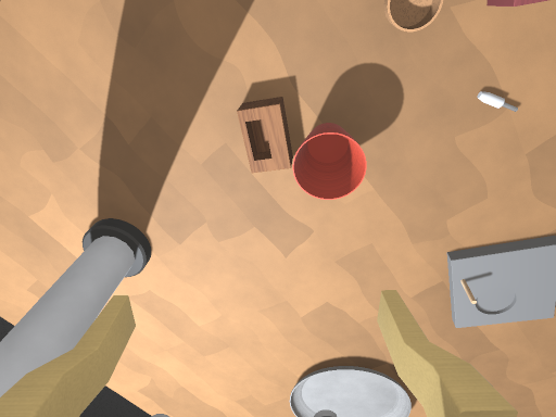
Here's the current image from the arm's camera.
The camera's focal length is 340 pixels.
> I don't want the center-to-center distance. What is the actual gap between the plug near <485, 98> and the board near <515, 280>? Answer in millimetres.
~167 mm
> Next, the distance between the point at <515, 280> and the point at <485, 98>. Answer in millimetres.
~238 mm
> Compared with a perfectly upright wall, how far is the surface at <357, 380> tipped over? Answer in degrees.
~90 deg
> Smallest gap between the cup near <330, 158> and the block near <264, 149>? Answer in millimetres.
~13 mm
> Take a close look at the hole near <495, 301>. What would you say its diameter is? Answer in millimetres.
~49 mm
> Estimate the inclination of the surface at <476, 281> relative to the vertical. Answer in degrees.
~90 deg
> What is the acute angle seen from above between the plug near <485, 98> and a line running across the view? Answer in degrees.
~19 deg
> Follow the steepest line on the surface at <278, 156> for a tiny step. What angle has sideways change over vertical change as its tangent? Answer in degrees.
~90 deg
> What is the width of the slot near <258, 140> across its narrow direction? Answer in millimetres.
~19 mm
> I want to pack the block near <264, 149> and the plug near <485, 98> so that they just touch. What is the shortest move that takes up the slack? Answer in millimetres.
~188 mm
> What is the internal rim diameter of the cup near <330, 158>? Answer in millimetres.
~66 mm
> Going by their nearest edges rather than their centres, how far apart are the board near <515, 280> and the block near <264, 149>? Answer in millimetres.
~232 mm
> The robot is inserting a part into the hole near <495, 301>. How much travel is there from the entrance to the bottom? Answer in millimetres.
~5 mm
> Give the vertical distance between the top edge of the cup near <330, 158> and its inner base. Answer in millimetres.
~63 mm
